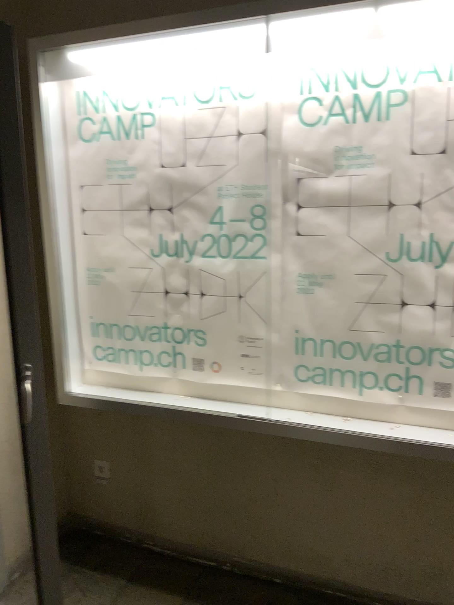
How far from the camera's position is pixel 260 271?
1.92 meters

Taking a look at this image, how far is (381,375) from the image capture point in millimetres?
1819

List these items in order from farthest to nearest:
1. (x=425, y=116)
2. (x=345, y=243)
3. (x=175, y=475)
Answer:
(x=175, y=475), (x=345, y=243), (x=425, y=116)

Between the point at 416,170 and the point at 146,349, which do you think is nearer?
the point at 416,170

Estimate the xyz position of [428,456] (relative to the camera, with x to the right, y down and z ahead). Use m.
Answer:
(0.73, 0.58, 1.82)

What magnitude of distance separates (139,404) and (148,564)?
76 cm

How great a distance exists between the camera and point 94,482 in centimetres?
244

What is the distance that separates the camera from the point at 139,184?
205 cm

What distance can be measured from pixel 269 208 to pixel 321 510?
1218 mm

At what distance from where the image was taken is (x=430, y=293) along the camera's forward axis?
170 cm

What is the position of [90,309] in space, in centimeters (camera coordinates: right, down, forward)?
(-60, 6, 223)

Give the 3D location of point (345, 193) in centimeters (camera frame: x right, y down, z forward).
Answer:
(42, -36, 176)

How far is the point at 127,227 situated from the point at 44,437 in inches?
34.8

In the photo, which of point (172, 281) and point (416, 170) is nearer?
point (416, 170)

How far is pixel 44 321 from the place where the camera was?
1655mm

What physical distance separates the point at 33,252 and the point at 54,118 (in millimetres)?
824

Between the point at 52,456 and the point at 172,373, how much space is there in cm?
83

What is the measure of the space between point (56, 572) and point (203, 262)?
1228 mm

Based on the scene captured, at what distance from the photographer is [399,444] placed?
1.82m

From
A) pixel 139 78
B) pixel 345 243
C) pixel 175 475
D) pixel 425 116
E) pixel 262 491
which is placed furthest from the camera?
pixel 175 475

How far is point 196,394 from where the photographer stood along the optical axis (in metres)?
2.12

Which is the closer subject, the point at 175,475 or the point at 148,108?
the point at 148,108

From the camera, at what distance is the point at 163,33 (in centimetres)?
175
